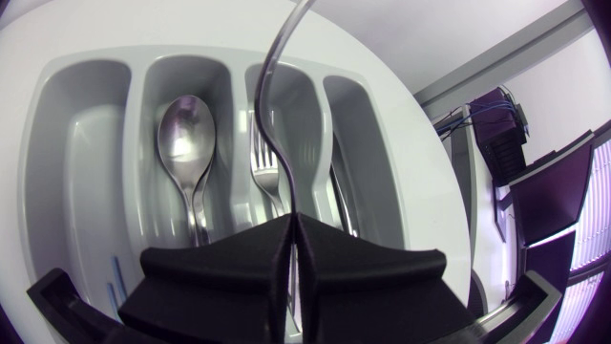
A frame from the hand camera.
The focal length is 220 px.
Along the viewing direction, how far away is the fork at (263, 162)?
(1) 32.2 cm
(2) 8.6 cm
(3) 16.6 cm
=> (3) 16.6 cm
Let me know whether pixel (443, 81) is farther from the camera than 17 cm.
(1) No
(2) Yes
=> (2) Yes
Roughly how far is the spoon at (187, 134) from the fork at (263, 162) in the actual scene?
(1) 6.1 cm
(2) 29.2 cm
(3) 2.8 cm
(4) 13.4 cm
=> (1) 6.1 cm
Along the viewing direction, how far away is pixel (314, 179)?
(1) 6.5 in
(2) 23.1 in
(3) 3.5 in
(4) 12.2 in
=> (1) 6.5 in
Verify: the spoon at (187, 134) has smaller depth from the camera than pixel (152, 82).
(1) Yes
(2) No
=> (2) No
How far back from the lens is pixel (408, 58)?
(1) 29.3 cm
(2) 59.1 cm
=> (2) 59.1 cm
